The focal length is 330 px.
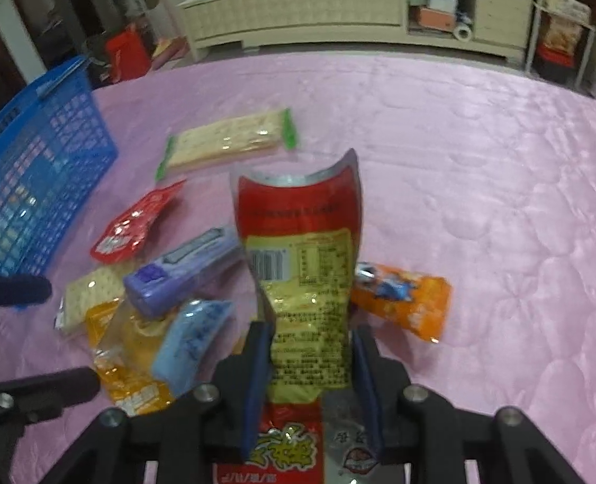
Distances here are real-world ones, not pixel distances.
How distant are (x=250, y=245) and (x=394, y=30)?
1472 mm

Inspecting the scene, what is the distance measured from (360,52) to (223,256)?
139.5 centimetres

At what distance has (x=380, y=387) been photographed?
8.0 centimetres

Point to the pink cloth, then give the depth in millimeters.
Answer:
[547,234], 177 millimeters

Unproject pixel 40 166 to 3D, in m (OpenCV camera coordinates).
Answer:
(-0.227, -0.067, 0.213)

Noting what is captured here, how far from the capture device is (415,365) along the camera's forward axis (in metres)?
0.151

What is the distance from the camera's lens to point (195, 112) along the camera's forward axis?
13.20 inches

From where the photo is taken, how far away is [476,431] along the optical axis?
62mm

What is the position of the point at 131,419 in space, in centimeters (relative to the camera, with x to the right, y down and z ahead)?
(-4.4, 4.6, 6.7)

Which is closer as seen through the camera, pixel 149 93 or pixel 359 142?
pixel 359 142

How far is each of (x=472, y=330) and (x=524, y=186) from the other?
0.130 metres

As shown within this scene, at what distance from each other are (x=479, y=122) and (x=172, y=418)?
311 millimetres

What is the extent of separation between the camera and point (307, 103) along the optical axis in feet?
0.996

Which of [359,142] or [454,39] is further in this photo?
[454,39]

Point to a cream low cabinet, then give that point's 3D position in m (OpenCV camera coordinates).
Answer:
(350, 11), at (0.220, -1.019, 1.151)

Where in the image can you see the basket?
(23, 186)

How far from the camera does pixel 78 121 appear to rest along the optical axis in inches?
9.72

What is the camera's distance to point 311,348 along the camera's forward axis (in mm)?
112

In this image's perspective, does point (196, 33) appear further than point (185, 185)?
Yes

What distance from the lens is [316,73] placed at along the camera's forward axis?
0.340 metres
